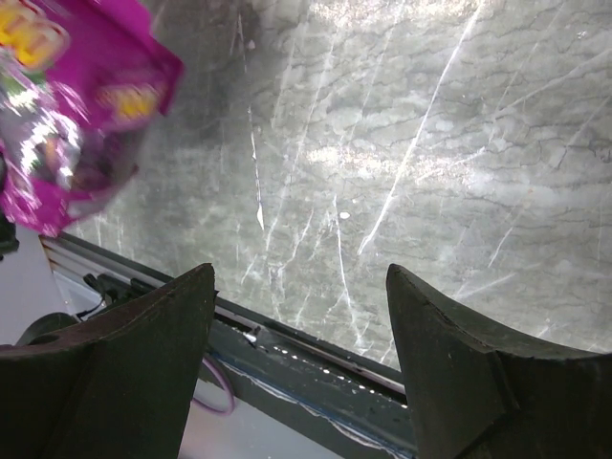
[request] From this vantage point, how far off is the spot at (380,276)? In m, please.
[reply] 0.290
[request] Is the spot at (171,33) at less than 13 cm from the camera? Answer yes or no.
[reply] no
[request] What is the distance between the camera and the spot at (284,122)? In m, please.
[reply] 0.284
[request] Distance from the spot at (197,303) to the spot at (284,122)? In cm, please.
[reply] 19.1
